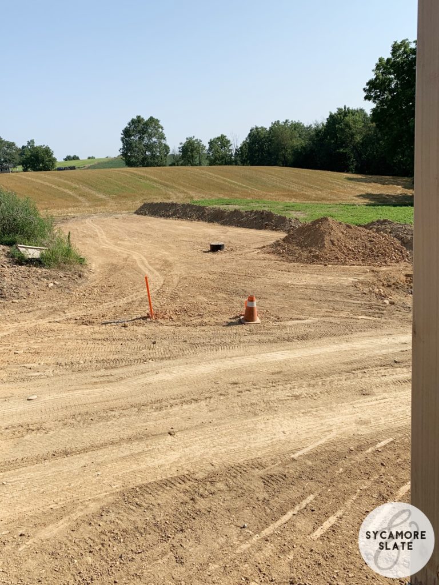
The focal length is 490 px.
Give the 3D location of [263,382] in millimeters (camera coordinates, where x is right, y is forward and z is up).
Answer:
(612, 6773, -1243)

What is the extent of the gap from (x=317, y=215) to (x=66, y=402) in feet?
67.5

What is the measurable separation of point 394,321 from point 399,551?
660cm

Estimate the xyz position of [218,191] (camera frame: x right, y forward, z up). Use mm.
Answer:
(-89, 50812, 10453)

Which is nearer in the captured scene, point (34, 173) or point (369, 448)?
point (369, 448)

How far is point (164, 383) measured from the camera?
6.80 meters

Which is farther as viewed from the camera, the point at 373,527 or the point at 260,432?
the point at 260,432

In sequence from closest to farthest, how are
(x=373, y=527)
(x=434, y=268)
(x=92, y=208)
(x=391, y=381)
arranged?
(x=434, y=268), (x=373, y=527), (x=391, y=381), (x=92, y=208)

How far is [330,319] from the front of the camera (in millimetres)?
9891

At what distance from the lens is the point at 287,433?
5336mm

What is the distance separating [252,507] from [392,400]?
276 centimetres

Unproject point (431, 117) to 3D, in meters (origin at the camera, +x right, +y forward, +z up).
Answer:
(0.85, 1.97, 0.70)

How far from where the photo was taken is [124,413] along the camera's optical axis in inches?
233

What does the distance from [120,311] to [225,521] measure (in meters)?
7.38

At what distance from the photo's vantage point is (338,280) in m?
13.1

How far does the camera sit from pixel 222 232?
23.6 meters

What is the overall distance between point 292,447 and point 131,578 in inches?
85.5

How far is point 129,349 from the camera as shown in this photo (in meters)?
8.27

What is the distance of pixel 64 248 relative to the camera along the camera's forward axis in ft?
46.8

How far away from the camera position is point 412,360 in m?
2.20

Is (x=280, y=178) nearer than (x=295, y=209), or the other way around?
(x=295, y=209)

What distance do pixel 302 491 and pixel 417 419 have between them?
2.47 m

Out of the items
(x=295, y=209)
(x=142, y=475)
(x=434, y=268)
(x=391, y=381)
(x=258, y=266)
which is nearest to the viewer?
(x=434, y=268)
